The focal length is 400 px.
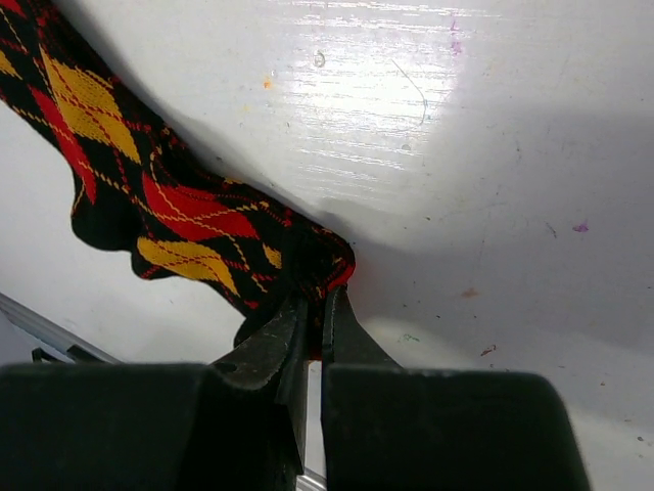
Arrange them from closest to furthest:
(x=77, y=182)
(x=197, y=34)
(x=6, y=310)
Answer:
(x=197, y=34), (x=77, y=182), (x=6, y=310)

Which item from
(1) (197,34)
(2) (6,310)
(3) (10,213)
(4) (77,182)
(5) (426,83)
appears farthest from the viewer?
(2) (6,310)

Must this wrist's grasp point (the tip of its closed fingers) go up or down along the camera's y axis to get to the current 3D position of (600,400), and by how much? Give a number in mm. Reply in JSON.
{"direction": "down", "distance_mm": 34}

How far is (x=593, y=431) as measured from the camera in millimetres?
142

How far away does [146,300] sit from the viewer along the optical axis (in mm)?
283

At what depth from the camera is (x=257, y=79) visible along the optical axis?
123mm

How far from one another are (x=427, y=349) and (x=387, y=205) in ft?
0.220

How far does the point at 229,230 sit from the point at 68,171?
0.425 feet

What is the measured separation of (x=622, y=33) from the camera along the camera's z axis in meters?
0.075

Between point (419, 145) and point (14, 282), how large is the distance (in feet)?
1.763

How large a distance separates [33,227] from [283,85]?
295mm

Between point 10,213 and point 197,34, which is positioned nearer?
point 197,34

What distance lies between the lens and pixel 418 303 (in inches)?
5.81

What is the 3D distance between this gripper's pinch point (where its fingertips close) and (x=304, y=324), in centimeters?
4.4

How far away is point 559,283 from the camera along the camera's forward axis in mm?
114

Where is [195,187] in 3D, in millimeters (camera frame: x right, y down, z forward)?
(-53, -21, 151)

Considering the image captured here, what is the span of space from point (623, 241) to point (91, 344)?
51.4cm

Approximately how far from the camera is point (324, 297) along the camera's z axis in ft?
0.423

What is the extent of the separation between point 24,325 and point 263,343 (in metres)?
0.657

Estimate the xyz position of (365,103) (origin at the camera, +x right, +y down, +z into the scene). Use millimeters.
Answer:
(8, -38, 110)

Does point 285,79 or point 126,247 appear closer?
point 285,79

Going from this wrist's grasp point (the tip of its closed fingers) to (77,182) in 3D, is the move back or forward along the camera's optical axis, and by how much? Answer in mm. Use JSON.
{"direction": "forward", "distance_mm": 45}

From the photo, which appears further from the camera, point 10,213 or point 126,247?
point 10,213

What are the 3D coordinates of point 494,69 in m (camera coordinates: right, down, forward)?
(0.036, -0.039, 0.090)

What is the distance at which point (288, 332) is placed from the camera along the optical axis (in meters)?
0.096

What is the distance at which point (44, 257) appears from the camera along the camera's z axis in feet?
1.134

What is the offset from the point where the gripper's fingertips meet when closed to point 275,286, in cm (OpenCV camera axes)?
(-1.7, -0.2, 0.1)
